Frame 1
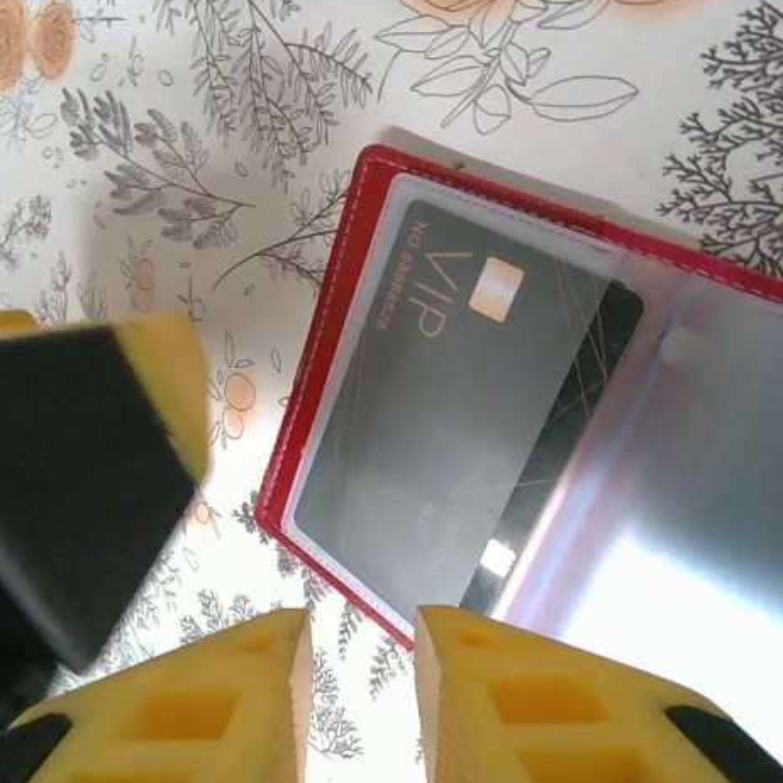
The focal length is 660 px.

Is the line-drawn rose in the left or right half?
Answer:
left
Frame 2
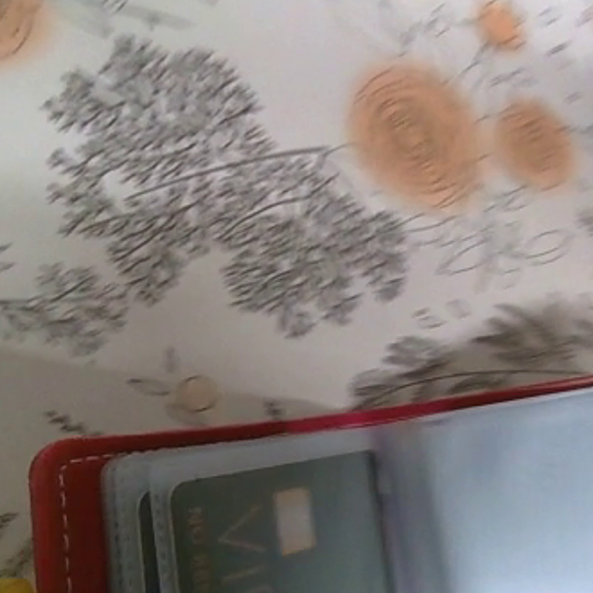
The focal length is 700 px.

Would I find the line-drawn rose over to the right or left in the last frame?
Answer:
right
